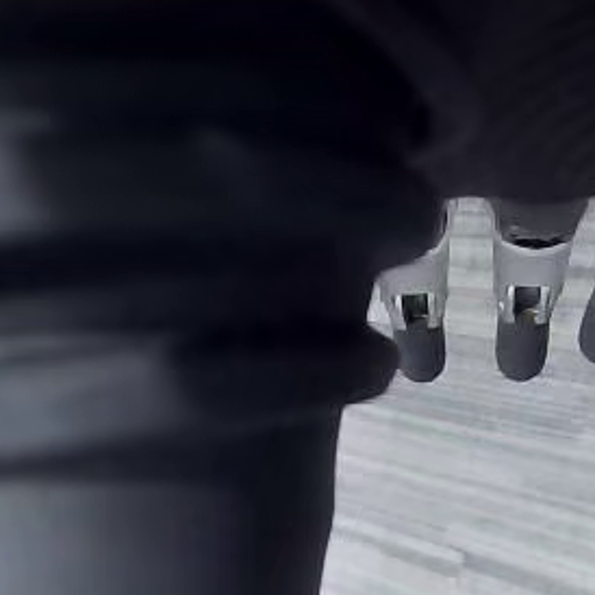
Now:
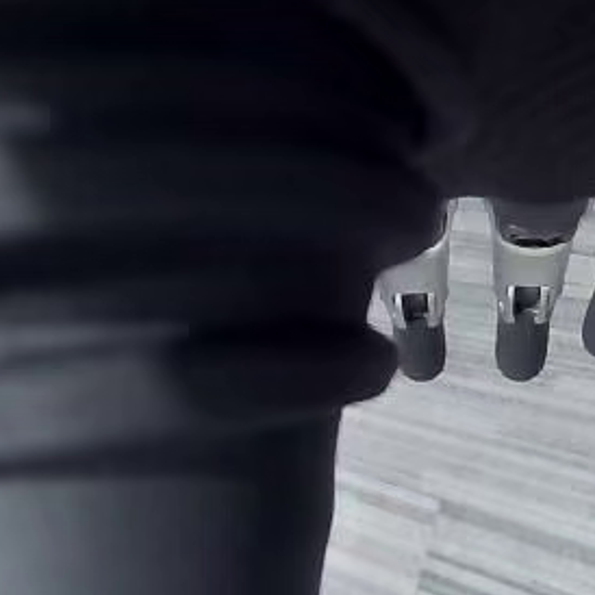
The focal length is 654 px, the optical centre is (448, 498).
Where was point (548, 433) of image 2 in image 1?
[573, 486]
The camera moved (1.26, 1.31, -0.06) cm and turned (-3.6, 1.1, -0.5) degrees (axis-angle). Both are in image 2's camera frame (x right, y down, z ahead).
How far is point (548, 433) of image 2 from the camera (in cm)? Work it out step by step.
Match in image 1: (573, 486)
Lens distortion: small
Corrected for the turn = (573, 486) rotated by (3.6, -1.1, 0.5) degrees = (561, 446)
Parallax in x = 561 - 548 = 13 px
Pixels from centre = 561 - 448 = 113 px
Depth = (focal length * move right - pixels from centre * move ahead) / parallax = (654 * 1.26 - 113 * (-0.06)) / 13 = (824.04 - (-6.78)) / 13 = 830.82 / 13 = 63.9 cm
